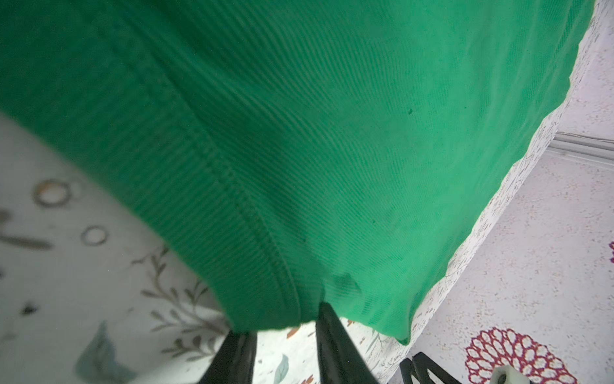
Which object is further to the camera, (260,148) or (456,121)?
(456,121)

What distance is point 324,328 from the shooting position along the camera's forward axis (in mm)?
80

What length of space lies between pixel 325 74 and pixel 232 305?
80 mm

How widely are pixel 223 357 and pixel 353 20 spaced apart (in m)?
0.101

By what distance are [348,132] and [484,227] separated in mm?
536

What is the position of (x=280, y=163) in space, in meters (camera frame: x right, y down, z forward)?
(-0.009, -0.009, 0.070)

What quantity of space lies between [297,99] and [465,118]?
0.133 metres

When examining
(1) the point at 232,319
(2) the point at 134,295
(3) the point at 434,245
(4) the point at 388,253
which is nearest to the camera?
(2) the point at 134,295

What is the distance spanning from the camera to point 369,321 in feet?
0.645

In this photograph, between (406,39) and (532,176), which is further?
(532,176)

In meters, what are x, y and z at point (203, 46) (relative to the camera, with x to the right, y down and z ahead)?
(-0.024, -0.031, 0.048)

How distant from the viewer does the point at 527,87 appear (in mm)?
206

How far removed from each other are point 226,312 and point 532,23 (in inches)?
9.38

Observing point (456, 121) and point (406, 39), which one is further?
point (456, 121)

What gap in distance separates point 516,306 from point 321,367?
26.86 inches

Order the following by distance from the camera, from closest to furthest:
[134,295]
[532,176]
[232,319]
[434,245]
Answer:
[134,295]
[232,319]
[434,245]
[532,176]

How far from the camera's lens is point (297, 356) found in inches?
5.80

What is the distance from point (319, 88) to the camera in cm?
6.8

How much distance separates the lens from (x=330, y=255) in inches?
4.38

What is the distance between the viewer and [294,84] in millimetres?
63

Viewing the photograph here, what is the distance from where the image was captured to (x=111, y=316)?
5.7cm

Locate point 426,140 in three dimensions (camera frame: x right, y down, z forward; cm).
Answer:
(6.4, -2.6, 12.4)

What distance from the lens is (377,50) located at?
0.249 feet
